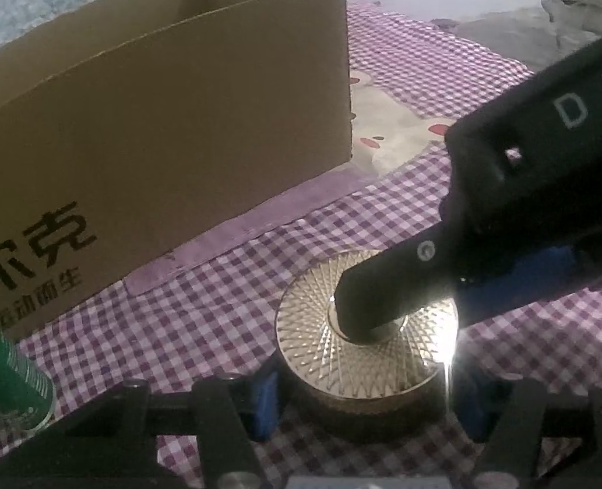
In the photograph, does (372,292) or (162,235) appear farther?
(162,235)

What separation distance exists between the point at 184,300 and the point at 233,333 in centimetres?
3.3

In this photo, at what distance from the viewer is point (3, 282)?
0.18 meters

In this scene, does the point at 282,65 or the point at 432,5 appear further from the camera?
the point at 432,5

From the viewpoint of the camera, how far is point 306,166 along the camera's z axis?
0.800ft

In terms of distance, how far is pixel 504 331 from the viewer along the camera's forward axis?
159mm

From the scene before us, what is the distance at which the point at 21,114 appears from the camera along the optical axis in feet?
0.48

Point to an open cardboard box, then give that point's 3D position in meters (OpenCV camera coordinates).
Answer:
[143, 132], at (-0.072, -0.050, 0.183)

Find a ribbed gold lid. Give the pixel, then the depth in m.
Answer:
(365, 353), 0.123 m

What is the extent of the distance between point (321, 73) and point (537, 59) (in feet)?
5.93

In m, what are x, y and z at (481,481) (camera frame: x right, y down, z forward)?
(0.027, 0.038, 0.057)

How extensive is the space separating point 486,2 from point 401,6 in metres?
0.59

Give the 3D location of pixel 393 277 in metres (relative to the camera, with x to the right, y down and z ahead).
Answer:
(0.024, 0.009, 0.112)

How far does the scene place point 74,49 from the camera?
31.6cm

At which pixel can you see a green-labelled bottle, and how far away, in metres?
(9, 376), 0.141 metres

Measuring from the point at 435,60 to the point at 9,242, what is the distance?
0.36 metres

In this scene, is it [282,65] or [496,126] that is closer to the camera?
[496,126]

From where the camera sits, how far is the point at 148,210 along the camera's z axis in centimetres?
20.5

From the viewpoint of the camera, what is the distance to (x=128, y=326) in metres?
0.19

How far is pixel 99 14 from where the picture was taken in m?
0.31
